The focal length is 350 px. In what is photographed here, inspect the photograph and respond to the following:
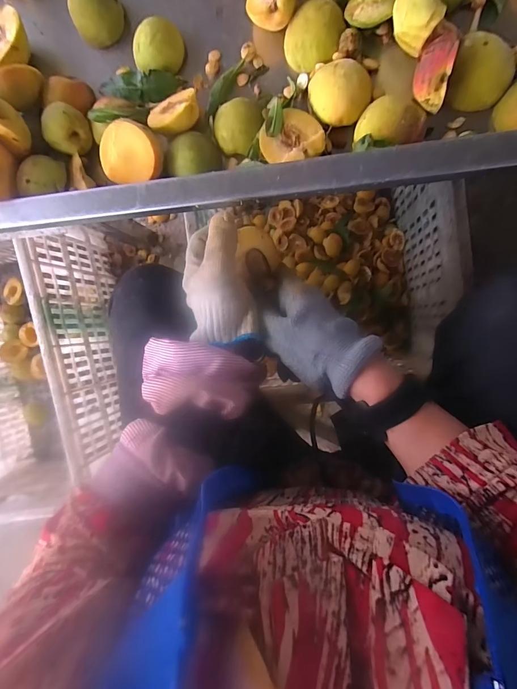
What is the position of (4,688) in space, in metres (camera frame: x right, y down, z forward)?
(-0.107, 0.144, 0.146)

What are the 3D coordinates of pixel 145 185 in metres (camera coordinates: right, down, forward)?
(-0.100, -0.142, 0.311)

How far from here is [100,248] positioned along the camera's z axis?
74.0 cm

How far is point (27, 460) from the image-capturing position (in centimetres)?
83.7

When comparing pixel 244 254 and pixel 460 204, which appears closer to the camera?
pixel 244 254

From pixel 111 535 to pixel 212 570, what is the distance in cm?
10.1

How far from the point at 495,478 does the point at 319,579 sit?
0.14 m

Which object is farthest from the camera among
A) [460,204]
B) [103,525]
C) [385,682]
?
[460,204]

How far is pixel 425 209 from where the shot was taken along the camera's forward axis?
20.16 inches

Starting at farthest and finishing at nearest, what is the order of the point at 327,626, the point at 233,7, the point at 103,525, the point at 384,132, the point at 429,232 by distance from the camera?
the point at 429,232, the point at 233,7, the point at 384,132, the point at 103,525, the point at 327,626

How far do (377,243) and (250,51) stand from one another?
0.40 m

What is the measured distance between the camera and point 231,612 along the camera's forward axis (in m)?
0.17

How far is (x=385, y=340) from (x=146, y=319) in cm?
46.9

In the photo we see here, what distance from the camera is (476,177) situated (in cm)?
64.3

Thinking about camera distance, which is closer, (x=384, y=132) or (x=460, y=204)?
(x=384, y=132)

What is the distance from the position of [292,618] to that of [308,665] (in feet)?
0.06

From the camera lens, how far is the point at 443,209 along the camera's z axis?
450 mm

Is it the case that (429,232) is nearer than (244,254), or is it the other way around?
(244,254)

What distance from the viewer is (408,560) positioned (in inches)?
7.36

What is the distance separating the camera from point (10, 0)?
1.217ft

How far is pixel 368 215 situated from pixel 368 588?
0.63 m

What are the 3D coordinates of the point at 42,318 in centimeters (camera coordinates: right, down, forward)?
(-32.9, -4.0, 53.3)

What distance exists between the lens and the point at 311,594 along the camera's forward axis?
175 mm
